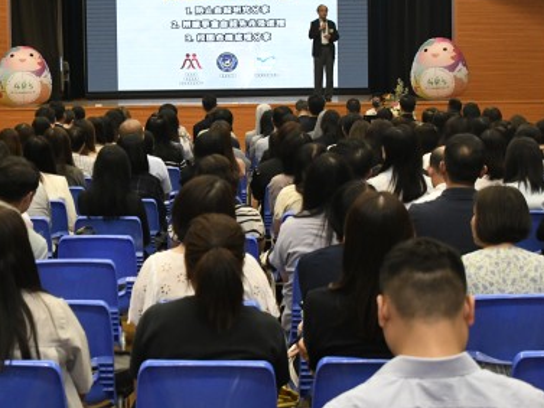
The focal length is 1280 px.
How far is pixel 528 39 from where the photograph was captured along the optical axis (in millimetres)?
17738

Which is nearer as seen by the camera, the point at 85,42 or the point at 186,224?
the point at 186,224

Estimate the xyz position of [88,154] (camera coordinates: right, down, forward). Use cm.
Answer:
(-134, -36, 935)

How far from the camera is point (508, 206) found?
4613 millimetres

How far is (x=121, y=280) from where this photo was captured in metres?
6.10

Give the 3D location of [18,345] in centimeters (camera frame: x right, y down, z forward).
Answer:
(-72, 40, 362)

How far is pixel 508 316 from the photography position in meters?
4.32

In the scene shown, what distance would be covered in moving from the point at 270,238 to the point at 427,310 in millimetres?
5351

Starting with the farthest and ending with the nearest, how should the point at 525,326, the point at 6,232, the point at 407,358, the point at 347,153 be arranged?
the point at 347,153
the point at 525,326
the point at 6,232
the point at 407,358

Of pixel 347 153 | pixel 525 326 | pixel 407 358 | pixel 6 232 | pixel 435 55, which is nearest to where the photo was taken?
pixel 407 358

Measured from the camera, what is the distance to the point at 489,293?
4496mm

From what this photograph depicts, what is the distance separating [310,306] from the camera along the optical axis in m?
4.01

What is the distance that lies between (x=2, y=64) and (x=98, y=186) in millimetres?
9976

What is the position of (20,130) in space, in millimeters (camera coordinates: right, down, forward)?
(-1775, -520, 8975)

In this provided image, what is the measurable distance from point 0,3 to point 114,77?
190 centimetres

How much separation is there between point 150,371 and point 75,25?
15070mm

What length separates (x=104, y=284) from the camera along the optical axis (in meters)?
5.17

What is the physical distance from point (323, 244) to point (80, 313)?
1.32 metres

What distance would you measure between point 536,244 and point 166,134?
3715 mm

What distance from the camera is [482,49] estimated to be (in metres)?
17.6

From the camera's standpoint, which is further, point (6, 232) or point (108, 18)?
point (108, 18)

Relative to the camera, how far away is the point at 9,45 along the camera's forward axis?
56.9 ft

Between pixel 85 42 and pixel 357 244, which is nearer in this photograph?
pixel 357 244
